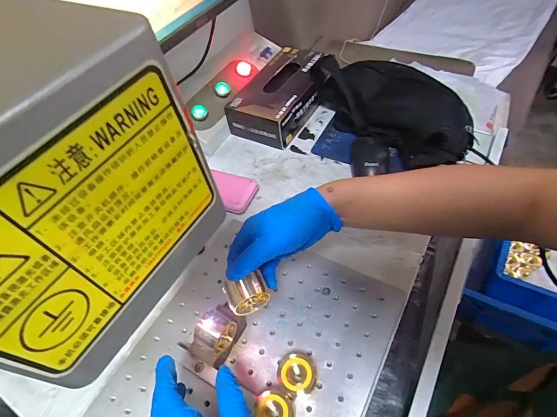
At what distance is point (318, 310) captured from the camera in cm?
41.7

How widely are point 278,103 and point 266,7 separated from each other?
538 mm

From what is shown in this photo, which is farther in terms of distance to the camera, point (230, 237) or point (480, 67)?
point (480, 67)

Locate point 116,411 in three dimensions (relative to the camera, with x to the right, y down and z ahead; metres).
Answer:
(-0.181, 0.227, 0.377)

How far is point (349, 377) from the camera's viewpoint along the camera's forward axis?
368 mm

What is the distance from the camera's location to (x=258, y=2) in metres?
0.937

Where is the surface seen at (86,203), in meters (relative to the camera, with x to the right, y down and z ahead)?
(-0.056, -0.001, 0.099)

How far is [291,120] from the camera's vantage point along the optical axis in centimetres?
60.2

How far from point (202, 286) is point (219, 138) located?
0.966 ft

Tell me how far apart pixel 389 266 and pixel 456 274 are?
10.3 centimetres

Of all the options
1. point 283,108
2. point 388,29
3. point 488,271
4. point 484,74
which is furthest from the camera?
point 388,29

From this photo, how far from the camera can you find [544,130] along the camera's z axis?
1.487 m

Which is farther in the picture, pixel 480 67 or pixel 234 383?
pixel 480 67

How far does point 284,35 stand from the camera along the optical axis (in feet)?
3.557

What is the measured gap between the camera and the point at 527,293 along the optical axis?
593mm

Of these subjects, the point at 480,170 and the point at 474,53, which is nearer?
the point at 480,170

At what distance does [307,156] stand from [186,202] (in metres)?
0.471

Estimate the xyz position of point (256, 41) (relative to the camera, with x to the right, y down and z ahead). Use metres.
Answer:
(-0.049, -0.372, 0.749)

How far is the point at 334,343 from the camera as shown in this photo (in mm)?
391

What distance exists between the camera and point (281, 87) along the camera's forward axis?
619mm

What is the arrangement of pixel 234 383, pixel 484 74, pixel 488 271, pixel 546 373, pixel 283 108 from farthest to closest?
pixel 484 74 > pixel 488 271 > pixel 283 108 > pixel 546 373 > pixel 234 383

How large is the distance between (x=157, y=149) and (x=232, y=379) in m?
0.267

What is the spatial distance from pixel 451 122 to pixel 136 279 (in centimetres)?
54.0
